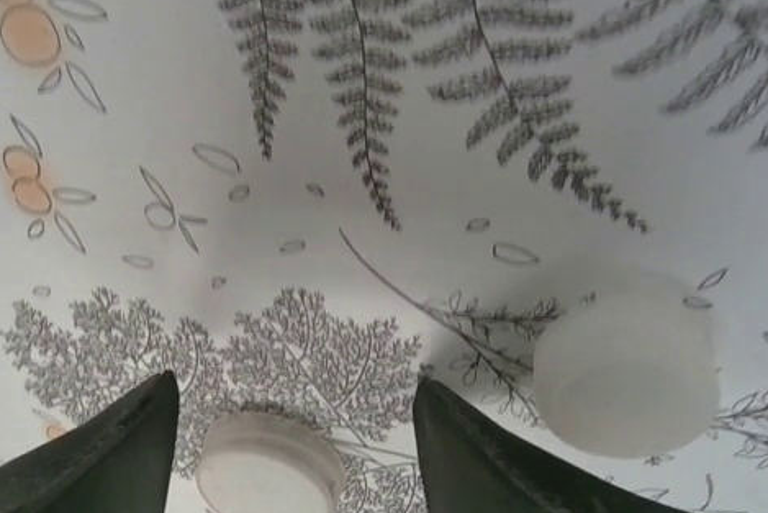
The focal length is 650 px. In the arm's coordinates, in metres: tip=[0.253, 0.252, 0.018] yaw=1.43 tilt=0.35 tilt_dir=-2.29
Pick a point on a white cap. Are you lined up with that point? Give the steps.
White cap: at (271, 474)
Where the gripper would land: (305, 367)
Error right in the image ≈ -0.006 m
Error up in the image ≈ -0.030 m
Image right, in the arm's axes = (cos(yaw), sin(yaw)) = (cos(1.43), sin(1.43)) = (0.140, 0.990)
Image up, in the arm's axes = (-sin(yaw), cos(yaw)) = (-0.990, 0.140)
Move = error right * image right + error up * image up = -0.006 * (0.140, 0.990) + (-0.030) * (-0.990, 0.140) = (0.029, -0.010) m
New position = tip + move = (0.253, 0.252) + (0.029, -0.010) = (0.282, 0.242) m
Distance to move = sqrt(0.029^2 + (-0.010)^2) = 0.031 m
Lined up (within 0.02 m)? 0.031 >= 0.02, so no
